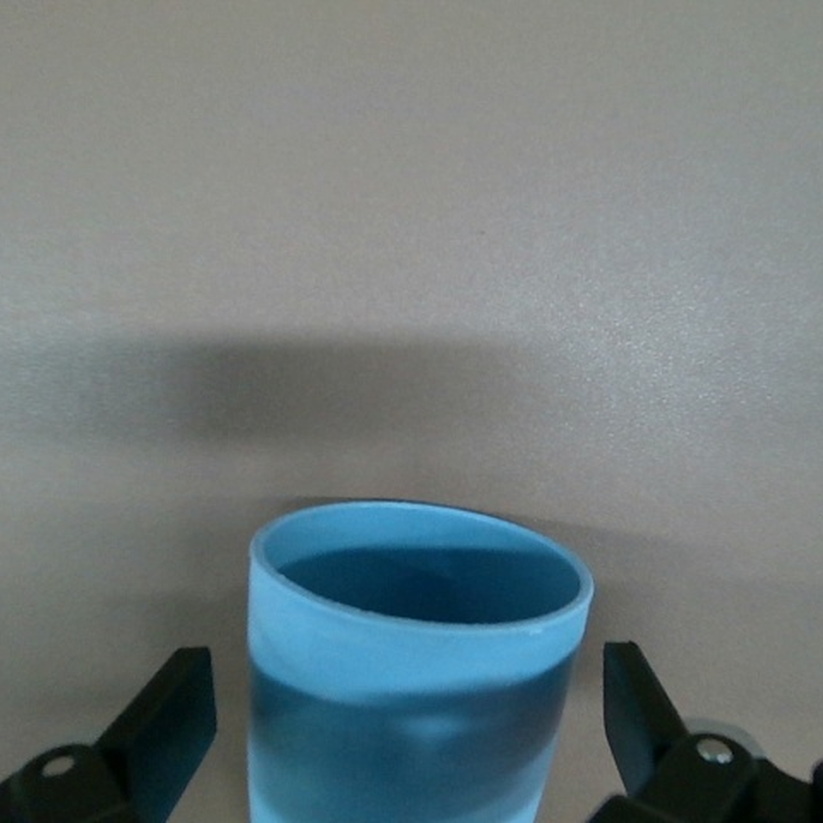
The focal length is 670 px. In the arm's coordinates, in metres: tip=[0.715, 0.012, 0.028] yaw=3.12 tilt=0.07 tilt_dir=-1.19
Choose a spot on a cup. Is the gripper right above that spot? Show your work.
Cup: pixel (417, 626)
Going straight down, the gripper lands at: (409, 655)
Gap right in the picture ≈ 0.006 m
Gap up in the picture ≈ 0.023 m
Picture right, in the arm's axes = (cos(yaw), sin(yaw)) = (cos(3.12), sin(3.12)) = (-1.000, 0.022)
Picture up, in the arm's axes = (-sin(yaw), cos(yaw)) = (-0.022, -1.000)
Move = gap right * picture right + gap up * picture up = 0.006 * (-1.000, 0.022) + 0.023 * (-0.022, -1.000) = (-0.007, -0.023) m
New position = tip + move = (0.715, 0.012) + (-0.007, -0.023) = (0.708, -0.011) m
Length of the move = sqrt((-0.007)^2 + (-0.023)^2) = 0.024 m
Lined up (within 0.02 m)? 0.024 >= 0.02, so no
